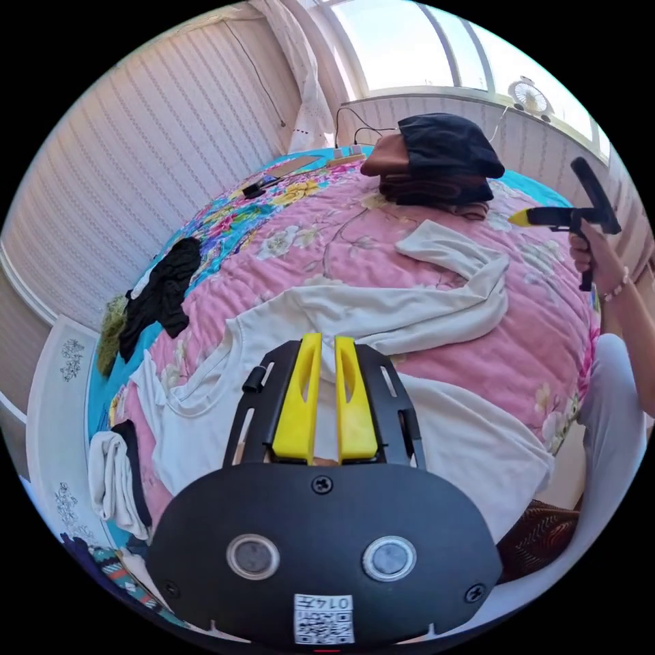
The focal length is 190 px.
The spot at (185, 407) is how far from the camera? 32.2 centimetres
The spot at (459, 284) is how far from the camera? 27.3 centimetres
The spot at (440, 288) is how far from the camera? 27.9 centimetres
The spot at (210, 439) is how far from the camera? 27.8 centimetres
The spot at (179, 357) is how far from the camera? 39.5 centimetres
The spot at (190, 218) is how far from the camera? 117.2 centimetres
quick q: the spot at (419, 397) under 10 centimetres from the cam? Reply YES or NO. NO
Any idea how far the spot at (190, 218) is from the spot at (179, 357)? 150.9 centimetres
